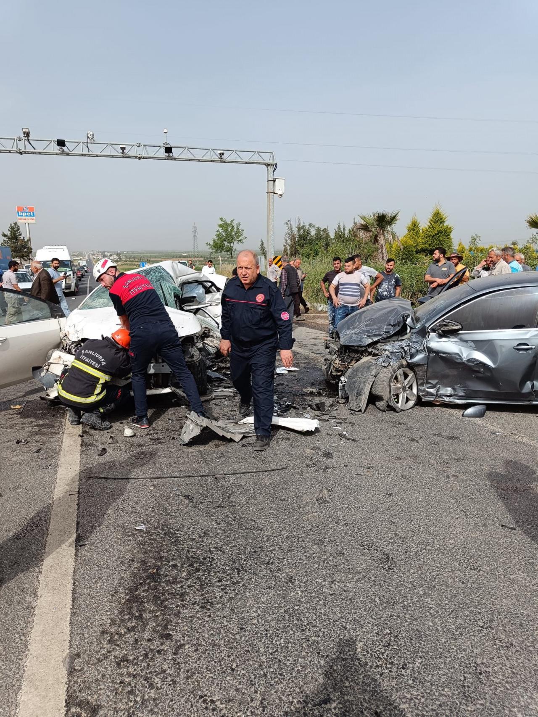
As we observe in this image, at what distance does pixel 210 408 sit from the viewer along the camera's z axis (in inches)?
236

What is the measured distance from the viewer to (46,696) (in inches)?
76.8

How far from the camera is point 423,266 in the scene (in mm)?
17609

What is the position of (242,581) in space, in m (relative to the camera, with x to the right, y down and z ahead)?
(-0.14, 1.21, 2.65)

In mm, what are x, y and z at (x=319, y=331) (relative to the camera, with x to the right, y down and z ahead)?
(1339, -712, 13016)

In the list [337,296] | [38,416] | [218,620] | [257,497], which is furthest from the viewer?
[337,296]

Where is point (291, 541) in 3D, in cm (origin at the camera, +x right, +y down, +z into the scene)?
(14, 114, 305)

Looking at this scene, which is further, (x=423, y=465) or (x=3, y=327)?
(x=3, y=327)

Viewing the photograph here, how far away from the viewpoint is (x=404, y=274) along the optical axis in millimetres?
16375

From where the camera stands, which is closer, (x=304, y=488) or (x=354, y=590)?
(x=354, y=590)

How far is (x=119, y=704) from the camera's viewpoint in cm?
191

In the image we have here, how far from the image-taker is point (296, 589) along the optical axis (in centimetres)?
258

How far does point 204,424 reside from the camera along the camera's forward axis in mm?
4617

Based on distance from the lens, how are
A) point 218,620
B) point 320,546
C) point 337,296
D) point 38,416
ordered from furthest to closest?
1. point 337,296
2. point 38,416
3. point 320,546
4. point 218,620

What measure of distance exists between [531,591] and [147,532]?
88.7 inches

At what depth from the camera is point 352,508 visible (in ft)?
11.4

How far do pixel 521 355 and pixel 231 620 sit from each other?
4.38 meters

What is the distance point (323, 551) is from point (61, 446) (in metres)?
3.01

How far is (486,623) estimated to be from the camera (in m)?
2.35

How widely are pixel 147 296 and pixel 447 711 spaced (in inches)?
163

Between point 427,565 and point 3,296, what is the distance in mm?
5244

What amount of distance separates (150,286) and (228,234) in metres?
46.9

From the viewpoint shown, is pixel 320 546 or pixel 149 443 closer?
pixel 320 546
